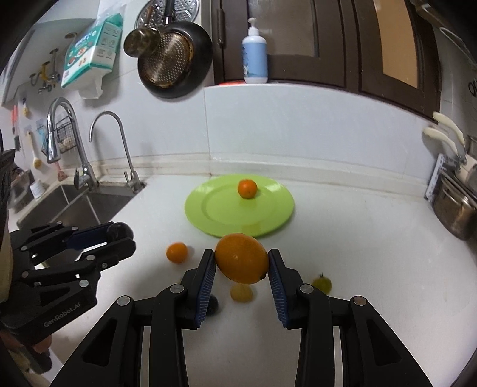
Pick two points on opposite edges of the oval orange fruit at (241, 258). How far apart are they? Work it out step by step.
True size ≈ 3.0 cm
Opposite edges: (233, 280), (250, 236)
Apparent size = √((250 - 233)² + (280 - 236)²) = 47 px
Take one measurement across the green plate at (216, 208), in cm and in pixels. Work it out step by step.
True size ≈ 21.6 cm
Opposite edges: (184, 205), (293, 205)
Apparent size = 293 - 184 = 109 px
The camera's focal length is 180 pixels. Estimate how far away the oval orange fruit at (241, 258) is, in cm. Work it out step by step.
Distance from the camera = focal length · true size / apparent size = 180 · 3.0 / 47 = 11.5 cm
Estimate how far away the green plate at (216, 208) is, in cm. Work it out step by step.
Distance from the camera = focal length · true size / apparent size = 180 · 21.6 / 109 = 35.7 cm
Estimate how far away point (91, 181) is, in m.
0.53
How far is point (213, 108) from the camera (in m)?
0.42
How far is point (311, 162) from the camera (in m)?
0.44
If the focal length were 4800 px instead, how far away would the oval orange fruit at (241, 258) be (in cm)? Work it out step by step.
Distance from the camera = focal length · true size / apparent size = 4800 · 3.0 / 47 = 306.4 cm
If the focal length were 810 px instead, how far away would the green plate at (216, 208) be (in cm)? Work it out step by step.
Distance from the camera = focal length · true size / apparent size = 810 · 21.6 / 109 = 160.5 cm
